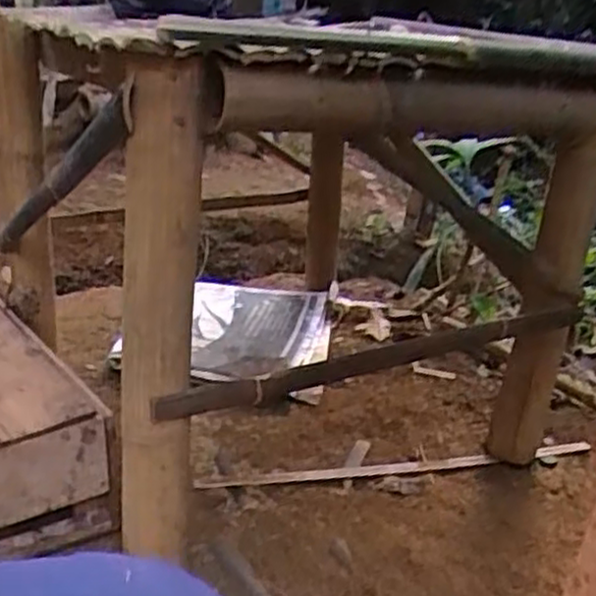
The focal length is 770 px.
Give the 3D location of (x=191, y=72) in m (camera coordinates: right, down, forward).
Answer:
(-0.099, -0.209, 0.737)

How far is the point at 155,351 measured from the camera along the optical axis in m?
0.861

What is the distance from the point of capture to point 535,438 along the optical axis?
130.9 cm

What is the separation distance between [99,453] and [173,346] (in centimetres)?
25.0

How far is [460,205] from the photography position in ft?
3.465

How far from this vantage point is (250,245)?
7.763 ft

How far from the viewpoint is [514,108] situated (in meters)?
1.063

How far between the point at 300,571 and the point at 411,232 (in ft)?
6.212

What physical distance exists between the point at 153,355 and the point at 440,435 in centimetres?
71.6

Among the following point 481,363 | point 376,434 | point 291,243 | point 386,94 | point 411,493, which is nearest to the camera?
point 386,94

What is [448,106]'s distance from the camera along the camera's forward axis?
3.254 feet

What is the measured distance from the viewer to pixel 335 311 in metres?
1.775

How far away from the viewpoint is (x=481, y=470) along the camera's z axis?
1306 millimetres

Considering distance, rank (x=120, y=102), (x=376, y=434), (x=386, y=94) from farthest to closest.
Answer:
(x=376, y=434)
(x=386, y=94)
(x=120, y=102)

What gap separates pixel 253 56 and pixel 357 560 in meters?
0.681

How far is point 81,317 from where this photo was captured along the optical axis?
167.7 cm

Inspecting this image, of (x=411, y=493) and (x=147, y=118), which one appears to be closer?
(x=147, y=118)

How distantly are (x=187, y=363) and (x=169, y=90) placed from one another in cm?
29.0

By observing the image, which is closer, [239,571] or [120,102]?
[120,102]

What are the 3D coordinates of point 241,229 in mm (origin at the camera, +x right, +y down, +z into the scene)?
(-172, -206, 2356)

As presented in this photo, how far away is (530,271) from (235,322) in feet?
2.379

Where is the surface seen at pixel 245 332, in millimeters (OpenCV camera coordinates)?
(-113, 75, 1670)

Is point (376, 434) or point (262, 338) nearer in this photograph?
point (376, 434)
